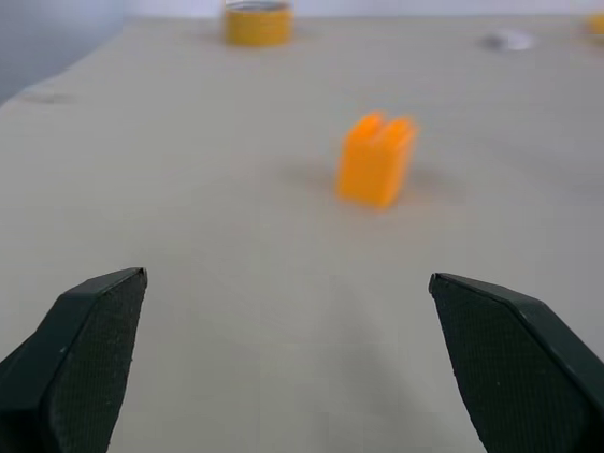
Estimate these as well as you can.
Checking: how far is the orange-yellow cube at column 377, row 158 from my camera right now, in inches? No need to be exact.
9 in.
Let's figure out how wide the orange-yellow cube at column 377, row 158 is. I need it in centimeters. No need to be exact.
Looks like 4 cm.
